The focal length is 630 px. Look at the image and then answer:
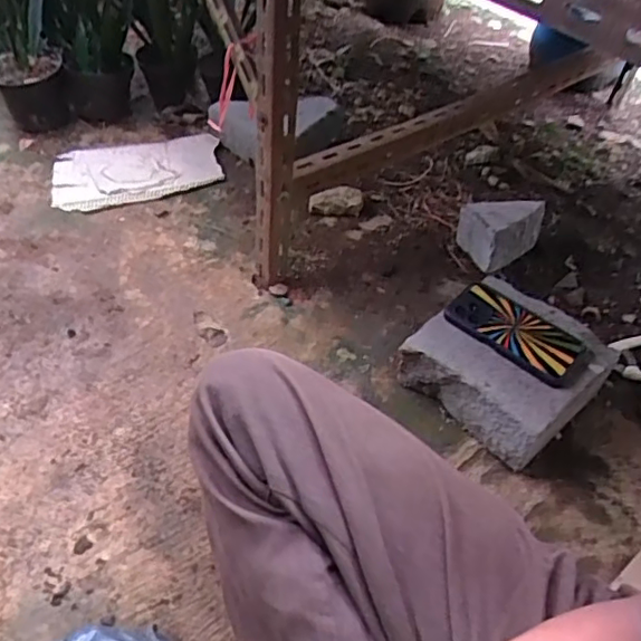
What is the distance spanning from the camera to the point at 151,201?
1159 mm

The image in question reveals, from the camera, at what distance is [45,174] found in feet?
3.943

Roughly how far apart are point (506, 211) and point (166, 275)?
0.578m

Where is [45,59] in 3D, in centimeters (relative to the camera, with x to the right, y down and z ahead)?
(-54.9, -52.0, 126.6)

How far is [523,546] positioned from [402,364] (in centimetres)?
37.4

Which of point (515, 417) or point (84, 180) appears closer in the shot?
point (515, 417)

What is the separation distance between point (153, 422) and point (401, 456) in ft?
1.370

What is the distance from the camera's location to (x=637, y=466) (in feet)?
2.729

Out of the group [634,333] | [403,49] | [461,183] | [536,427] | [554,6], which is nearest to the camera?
[554,6]

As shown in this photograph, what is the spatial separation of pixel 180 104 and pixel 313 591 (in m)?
1.164

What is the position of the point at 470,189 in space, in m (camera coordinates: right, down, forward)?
(0.310, -0.271, 1.312)

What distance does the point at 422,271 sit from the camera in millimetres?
1059

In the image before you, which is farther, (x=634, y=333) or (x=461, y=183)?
(x=461, y=183)

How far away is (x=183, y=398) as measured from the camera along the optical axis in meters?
0.865

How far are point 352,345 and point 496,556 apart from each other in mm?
477

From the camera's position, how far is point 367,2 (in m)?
2.185

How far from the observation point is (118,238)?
108.6 centimetres

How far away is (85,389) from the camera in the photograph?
0.865 m

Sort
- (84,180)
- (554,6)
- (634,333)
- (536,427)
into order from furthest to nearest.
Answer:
1. (84,180)
2. (634,333)
3. (536,427)
4. (554,6)

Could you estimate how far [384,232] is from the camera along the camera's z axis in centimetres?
113.0

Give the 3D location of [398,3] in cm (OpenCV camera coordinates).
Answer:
(26.6, -108.6, 217.8)

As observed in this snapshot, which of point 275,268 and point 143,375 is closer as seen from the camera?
point 143,375

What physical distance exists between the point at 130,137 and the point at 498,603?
1.138m
